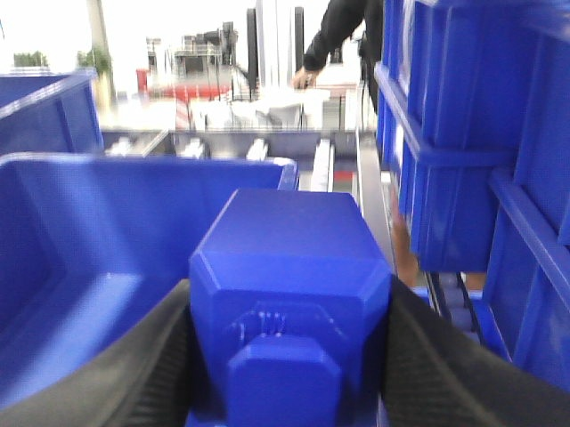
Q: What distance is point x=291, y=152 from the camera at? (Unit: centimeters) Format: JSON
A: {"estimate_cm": 103.0}
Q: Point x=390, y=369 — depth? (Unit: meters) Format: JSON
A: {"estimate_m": 0.097}
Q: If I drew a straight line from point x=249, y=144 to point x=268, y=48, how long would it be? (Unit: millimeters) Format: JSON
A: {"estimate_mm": 1398}
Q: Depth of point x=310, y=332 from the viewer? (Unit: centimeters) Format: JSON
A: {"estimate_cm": 9.0}
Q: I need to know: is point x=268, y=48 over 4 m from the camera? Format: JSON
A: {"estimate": false}
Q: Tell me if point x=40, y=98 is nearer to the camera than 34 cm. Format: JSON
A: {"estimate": false}
